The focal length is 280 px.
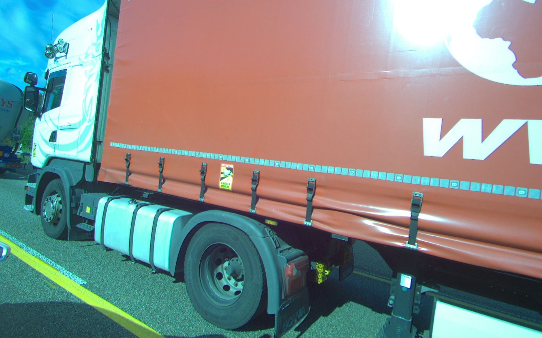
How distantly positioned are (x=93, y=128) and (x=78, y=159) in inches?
22.8

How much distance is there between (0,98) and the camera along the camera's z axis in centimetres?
1038

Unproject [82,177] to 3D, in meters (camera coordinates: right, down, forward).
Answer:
(-2.91, 0.01, 4.25)

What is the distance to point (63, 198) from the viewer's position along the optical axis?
14.7 feet

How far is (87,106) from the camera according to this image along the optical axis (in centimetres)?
419

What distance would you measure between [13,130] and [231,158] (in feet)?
41.6

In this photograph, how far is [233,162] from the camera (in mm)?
2670

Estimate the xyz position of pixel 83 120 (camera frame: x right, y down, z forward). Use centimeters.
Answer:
(-285, -82, 422)

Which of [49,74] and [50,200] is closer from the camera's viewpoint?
[50,200]

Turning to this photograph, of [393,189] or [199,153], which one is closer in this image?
[393,189]

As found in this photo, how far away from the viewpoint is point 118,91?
4.48 metres

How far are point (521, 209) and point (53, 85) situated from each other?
679cm

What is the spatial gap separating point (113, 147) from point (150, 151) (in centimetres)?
153

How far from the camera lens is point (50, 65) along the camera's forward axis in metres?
5.14

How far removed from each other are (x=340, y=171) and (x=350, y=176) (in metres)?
0.51

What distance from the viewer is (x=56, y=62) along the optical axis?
5.05 meters

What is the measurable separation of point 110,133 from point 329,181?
3.64 metres

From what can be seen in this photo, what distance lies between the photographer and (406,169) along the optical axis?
230cm

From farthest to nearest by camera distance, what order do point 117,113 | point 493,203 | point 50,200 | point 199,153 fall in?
point 50,200 → point 117,113 → point 199,153 → point 493,203

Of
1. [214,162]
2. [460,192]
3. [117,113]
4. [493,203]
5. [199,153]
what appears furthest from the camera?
[117,113]

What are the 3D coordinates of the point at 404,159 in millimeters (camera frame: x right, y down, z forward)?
(1077, -135, 2272)

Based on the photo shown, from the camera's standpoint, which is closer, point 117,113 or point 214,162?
point 214,162

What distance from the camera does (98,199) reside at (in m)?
3.99
